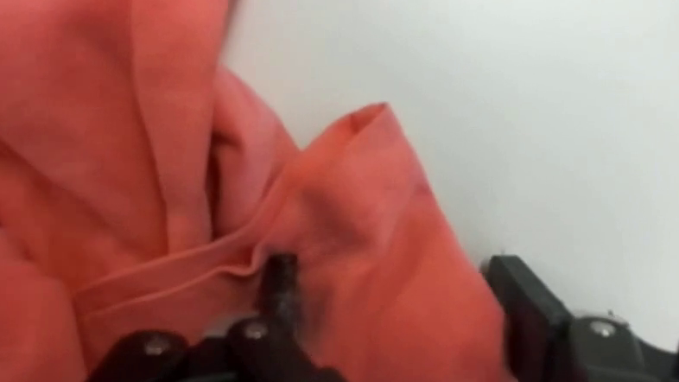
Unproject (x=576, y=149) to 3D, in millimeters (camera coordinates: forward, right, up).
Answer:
(174, 61, 11)

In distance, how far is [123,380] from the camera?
0.103 meters

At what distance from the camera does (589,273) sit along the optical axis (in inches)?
7.07

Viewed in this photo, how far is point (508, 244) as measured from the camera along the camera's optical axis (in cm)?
17.9

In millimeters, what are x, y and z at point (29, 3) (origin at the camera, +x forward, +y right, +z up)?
(138, -70, 42)

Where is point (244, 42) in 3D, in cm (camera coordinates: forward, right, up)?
(17.0, -2.6, 4.0)

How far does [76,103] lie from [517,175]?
0.114 metres

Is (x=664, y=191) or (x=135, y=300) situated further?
(x=664, y=191)

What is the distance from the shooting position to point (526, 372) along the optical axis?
0.152 m

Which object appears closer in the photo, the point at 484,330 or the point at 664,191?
the point at 484,330

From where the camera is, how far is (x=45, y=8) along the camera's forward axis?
13.9 cm

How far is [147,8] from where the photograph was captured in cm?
14.6

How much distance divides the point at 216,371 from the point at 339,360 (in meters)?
0.044

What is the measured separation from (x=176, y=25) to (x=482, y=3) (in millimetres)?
78

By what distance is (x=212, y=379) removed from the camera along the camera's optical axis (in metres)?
0.114

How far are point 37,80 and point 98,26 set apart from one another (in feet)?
0.062

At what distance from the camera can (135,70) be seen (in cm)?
14.6

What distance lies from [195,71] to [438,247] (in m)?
0.071

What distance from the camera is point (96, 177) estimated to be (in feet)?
0.482

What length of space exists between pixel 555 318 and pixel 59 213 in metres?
0.118
